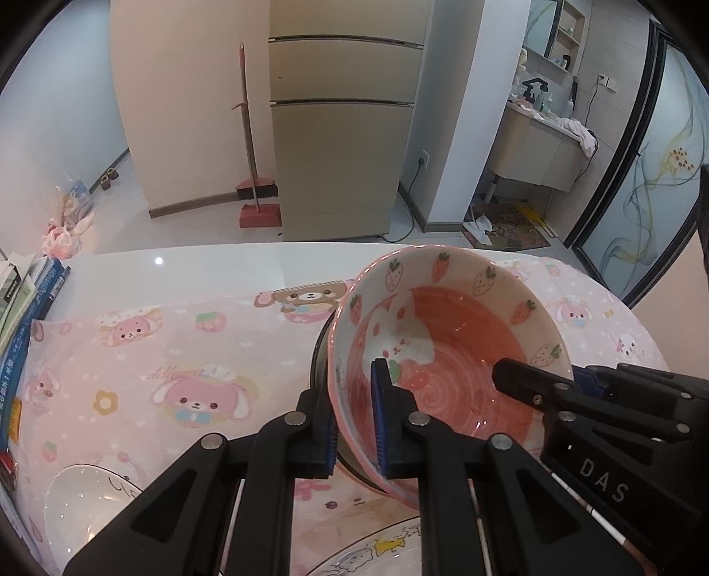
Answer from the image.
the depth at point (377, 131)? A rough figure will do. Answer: 0.87 m, roughly.
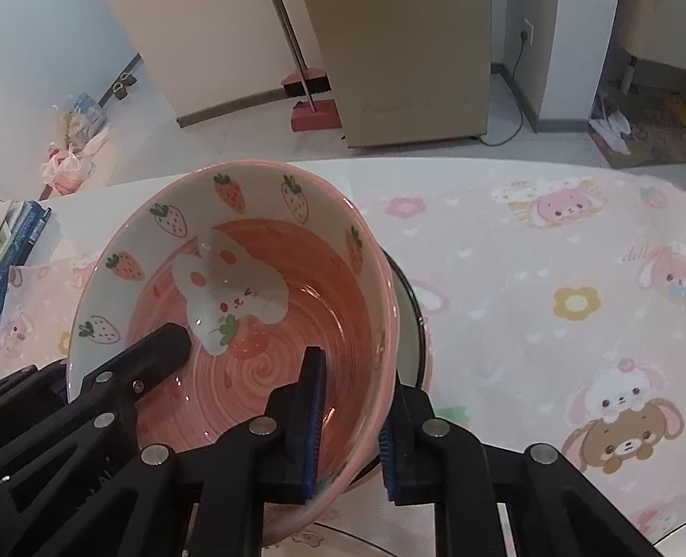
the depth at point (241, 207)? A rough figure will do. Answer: 0.12 m, roughly.
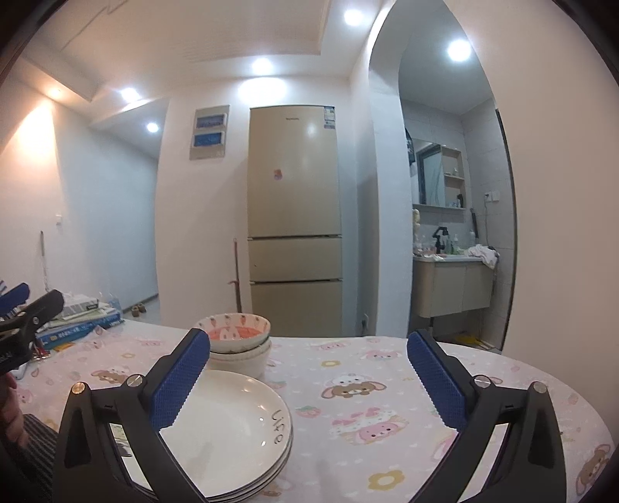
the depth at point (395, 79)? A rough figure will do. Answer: 1.24 m, roughly.
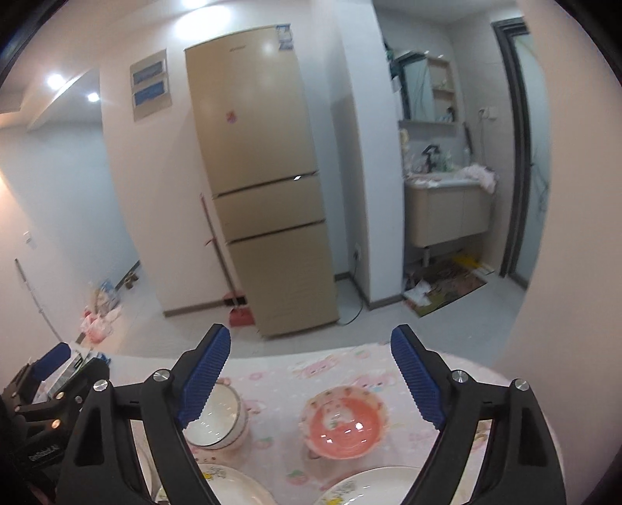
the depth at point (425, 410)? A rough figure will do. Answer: 0.07 m, roughly.
